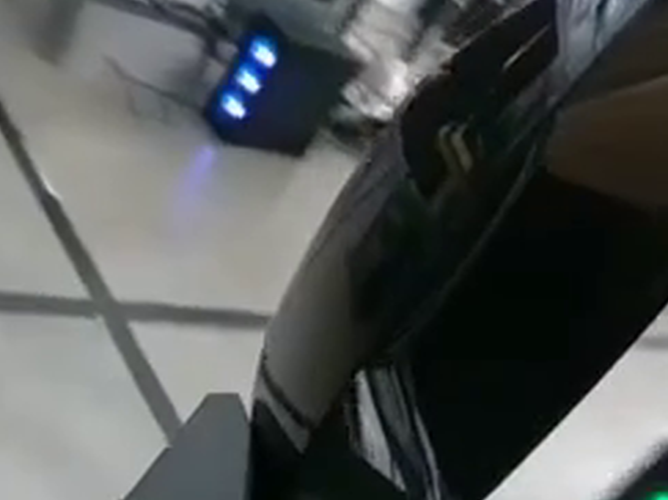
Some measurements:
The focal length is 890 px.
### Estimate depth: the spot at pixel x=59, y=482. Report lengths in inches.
Around 64.1 inches.

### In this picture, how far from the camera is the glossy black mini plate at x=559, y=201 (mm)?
Close to 109 millimetres.

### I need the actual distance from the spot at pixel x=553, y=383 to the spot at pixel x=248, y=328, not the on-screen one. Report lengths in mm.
Straight line: 2387 millimetres.

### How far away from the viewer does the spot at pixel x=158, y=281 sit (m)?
Looks like 2.417 metres.

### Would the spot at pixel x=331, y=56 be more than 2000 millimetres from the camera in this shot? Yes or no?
yes

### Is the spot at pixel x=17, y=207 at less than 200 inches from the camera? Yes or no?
yes

